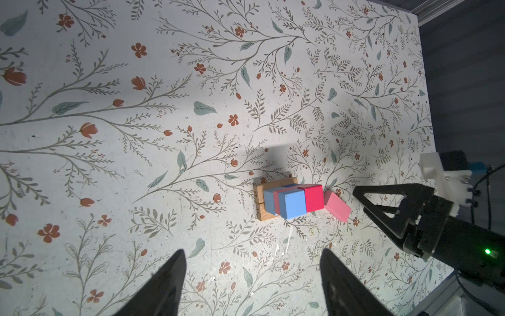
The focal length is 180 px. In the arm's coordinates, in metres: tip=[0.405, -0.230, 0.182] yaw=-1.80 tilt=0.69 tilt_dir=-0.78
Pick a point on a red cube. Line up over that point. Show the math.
Red cube: pixel (314, 199)
Going straight down, the gripper lands at: (203, 210)
Offset right in the image ≈ 0.129 m
Offset up in the image ≈ 0.015 m
Image right, in the arm's axes = (cos(yaw), sin(yaw)) = (cos(-1.80), sin(-1.80)) = (-0.227, -0.974)
Image up, in the arm's axes = (-sin(yaw), cos(yaw)) = (0.974, -0.227)
Move = offset right × image right + offset up × image up = 0.129 × (-0.227, -0.974) + 0.015 × (0.974, -0.227) = (-0.015, -0.129) m
Goal = tip + move = (0.405, -0.230) + (-0.015, -0.129) = (0.390, -0.359) m
Length of the move = √((-0.015)² + (-0.129)²) = 0.130 m
Lined up before moving (within 0.02 m)? 0.130 ≥ 0.02, so no
